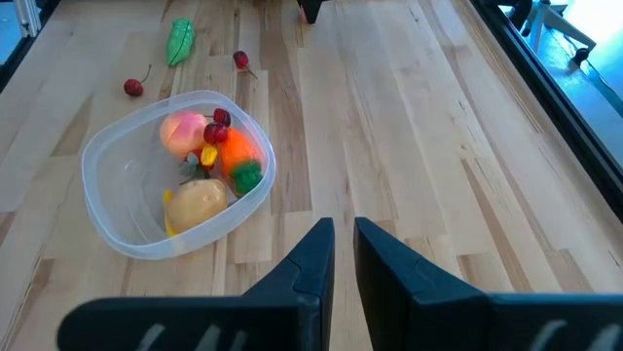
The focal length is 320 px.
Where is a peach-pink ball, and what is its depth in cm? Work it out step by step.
Location: (185, 123)
Edges: (180, 157), (185, 110)
Apparent size = √((185 - 180)² + (157 - 110)²) = 47 px
Real size ≈ 5.1 cm
Distance from the camera = focal length · real size / apparent size = 320 · 5.1 / 47 = 34.7 cm
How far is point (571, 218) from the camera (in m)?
0.33
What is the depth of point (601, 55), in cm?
158.3
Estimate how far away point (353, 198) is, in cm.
34.0
